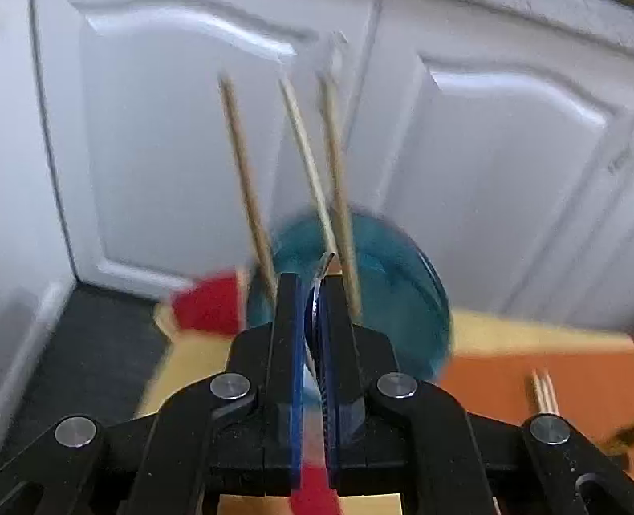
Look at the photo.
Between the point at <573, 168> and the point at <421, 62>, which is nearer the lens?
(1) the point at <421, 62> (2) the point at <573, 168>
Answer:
(1)
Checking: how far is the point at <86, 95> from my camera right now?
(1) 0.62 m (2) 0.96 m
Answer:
(1)
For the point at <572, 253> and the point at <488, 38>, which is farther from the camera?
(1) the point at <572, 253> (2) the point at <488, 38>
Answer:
(1)
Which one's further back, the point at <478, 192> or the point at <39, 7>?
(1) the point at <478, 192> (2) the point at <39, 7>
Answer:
(1)
